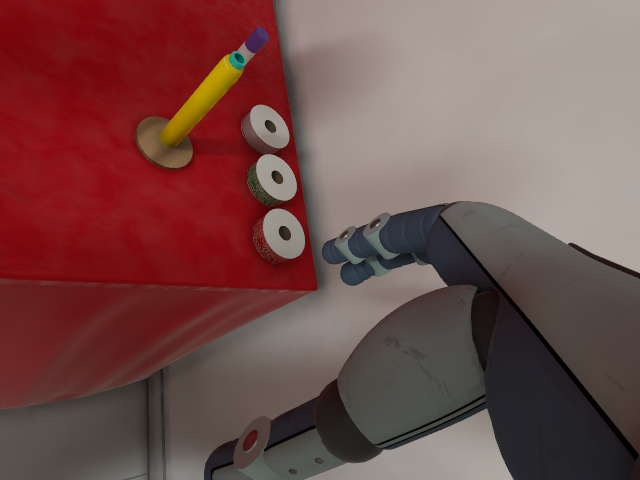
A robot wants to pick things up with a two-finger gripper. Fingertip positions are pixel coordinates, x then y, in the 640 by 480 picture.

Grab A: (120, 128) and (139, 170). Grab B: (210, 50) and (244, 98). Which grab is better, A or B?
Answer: B

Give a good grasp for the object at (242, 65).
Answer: [[208, 58], [240, 90]]

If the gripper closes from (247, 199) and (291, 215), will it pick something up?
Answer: No

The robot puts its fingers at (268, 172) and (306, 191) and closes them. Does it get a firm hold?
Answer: No

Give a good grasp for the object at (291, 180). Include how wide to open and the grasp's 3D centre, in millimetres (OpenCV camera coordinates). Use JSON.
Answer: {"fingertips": [[246, 172], [288, 201]], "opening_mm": 90, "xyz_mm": [-87, -87, 667]}

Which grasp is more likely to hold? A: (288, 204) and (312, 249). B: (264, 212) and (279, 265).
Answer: B

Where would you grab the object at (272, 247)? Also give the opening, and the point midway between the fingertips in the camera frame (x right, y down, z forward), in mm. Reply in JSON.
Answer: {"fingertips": [[266, 212], [287, 263]], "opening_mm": 90, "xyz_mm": [-70, -3, 642]}

